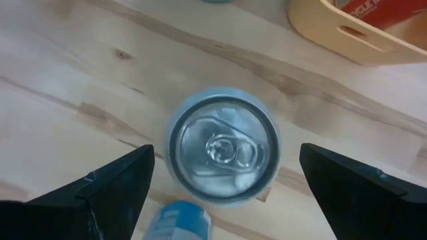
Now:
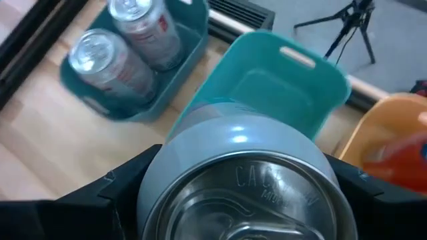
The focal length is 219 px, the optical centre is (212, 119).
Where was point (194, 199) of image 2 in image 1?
moved
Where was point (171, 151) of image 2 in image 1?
moved
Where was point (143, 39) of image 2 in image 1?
out of view
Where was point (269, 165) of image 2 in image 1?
moved
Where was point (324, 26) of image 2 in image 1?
out of view
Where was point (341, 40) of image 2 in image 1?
out of view
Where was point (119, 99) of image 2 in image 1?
out of view
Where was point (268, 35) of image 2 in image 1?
out of view
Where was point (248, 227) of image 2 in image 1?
moved
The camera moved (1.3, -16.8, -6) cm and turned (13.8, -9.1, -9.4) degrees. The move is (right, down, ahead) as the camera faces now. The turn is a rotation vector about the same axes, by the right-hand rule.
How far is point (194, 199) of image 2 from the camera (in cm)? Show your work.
In image 1: it moved, so can't triangulate
Estimated depth ≈ 6.3 cm
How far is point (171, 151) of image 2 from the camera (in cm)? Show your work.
In image 1: it moved, so can't triangulate
Estimated depth ≈ 7.2 cm
